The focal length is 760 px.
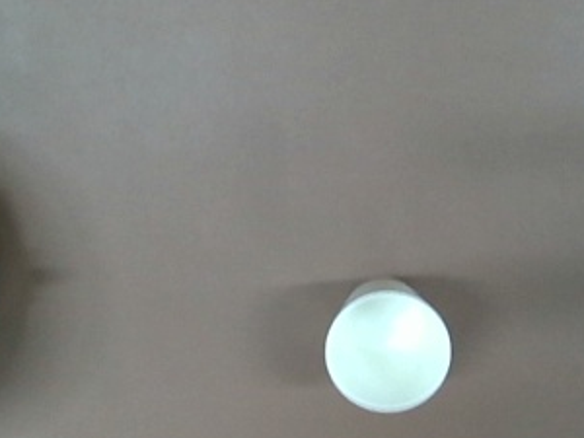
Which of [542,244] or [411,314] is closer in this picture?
[411,314]

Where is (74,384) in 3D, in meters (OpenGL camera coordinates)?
(-0.165, -0.126, -0.566)

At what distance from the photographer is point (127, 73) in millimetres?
528

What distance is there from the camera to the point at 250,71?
20.56 inches

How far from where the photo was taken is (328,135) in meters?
0.526

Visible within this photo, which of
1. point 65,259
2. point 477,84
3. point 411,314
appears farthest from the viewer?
point 65,259

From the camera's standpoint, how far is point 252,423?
56.3cm

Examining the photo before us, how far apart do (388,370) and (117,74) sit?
0.271 meters

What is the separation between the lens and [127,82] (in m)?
0.529

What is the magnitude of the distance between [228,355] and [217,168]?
0.138m

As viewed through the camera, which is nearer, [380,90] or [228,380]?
[380,90]

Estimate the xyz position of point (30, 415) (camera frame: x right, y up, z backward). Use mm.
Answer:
(-202, -152, -573)

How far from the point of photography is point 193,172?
53.6cm

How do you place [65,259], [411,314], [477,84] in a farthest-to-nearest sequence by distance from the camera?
[65,259]
[477,84]
[411,314]

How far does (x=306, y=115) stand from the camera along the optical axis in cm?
52.5

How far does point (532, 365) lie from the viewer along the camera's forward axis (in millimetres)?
542

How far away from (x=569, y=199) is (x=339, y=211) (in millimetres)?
159

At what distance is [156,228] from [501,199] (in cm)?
24.3

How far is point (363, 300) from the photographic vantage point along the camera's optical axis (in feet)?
1.504

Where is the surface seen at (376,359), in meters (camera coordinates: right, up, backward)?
(0.053, -0.088, -0.465)

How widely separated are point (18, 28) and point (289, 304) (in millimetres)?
266

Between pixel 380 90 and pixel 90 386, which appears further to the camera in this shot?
pixel 90 386

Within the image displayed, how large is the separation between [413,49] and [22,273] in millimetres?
321
